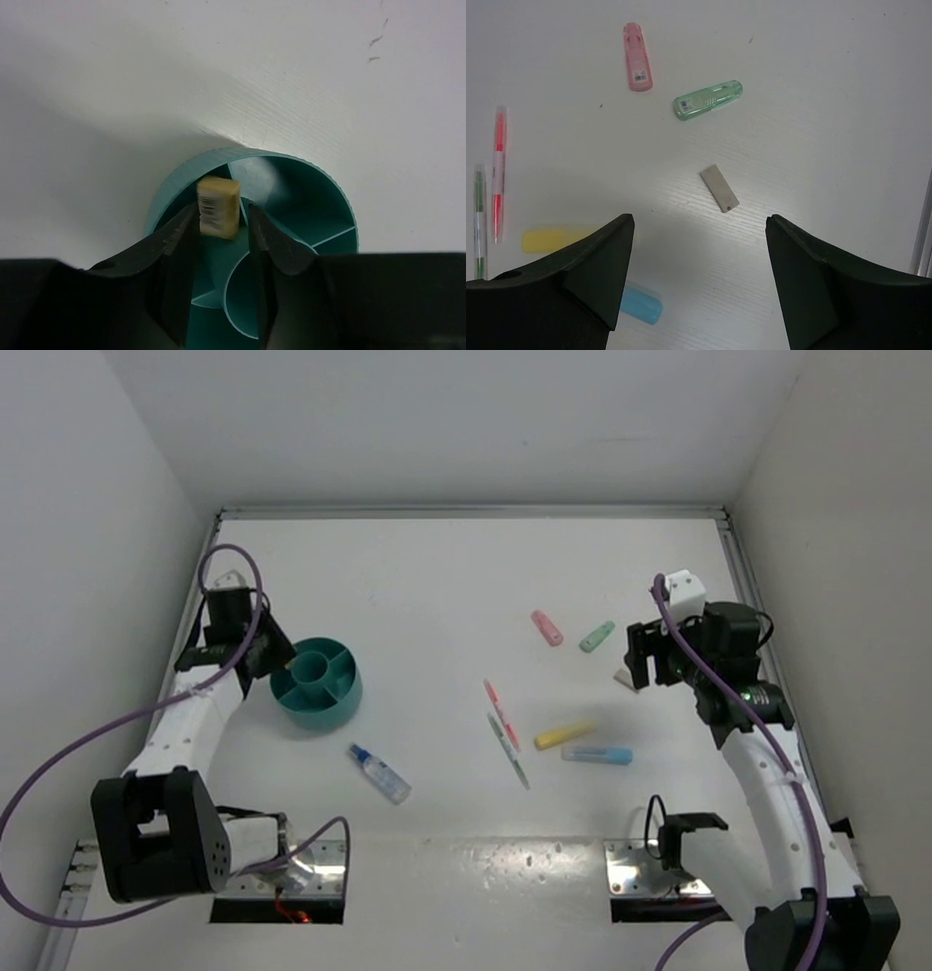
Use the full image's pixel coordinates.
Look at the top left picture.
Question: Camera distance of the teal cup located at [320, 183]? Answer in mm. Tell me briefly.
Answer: About 203 millimeters.

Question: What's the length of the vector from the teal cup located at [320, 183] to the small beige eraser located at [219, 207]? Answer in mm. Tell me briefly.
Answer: Roughly 84 millimeters in a straight line.

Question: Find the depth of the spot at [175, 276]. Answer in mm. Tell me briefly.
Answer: Depth: 94 millimeters.

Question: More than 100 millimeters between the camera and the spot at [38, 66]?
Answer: yes

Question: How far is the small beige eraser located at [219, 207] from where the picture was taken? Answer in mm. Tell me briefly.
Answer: Around 158 millimeters.

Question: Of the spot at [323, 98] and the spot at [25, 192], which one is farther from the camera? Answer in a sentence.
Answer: I'd go with the spot at [323, 98].

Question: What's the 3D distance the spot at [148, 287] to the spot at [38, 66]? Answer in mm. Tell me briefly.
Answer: Close to 220 millimeters.

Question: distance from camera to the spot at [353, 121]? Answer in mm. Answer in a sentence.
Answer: The spot at [353, 121] sits about 296 millimeters away.

